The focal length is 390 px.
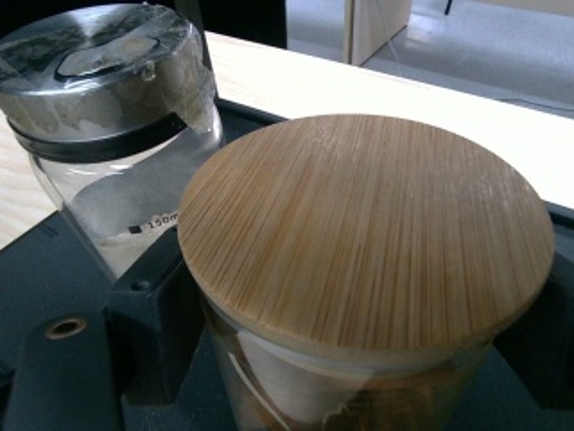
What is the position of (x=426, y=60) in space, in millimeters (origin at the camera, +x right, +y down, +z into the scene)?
(627, -699, 1727)

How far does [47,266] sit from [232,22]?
98.4cm

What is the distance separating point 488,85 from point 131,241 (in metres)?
1.780

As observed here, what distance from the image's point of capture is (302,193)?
74 mm

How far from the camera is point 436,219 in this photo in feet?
0.219

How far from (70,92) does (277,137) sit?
4.6cm

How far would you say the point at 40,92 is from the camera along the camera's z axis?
0.087 meters

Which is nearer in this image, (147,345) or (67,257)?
(147,345)

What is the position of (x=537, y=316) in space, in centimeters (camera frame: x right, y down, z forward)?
(4.8, 2.0, 7.3)

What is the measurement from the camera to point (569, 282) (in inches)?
2.64

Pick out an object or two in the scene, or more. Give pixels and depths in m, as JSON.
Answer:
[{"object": "cinnamon jar", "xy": [356, 297], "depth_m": 0.056}]

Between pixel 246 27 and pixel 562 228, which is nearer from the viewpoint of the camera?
pixel 562 228

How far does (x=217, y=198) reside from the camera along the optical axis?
0.073 metres

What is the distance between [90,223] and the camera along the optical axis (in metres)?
0.116

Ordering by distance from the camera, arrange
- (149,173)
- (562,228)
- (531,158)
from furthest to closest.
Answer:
(531,158) → (562,228) → (149,173)

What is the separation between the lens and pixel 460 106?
300mm

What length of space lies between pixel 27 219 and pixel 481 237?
25.8 cm

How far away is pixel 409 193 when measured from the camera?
73 millimetres
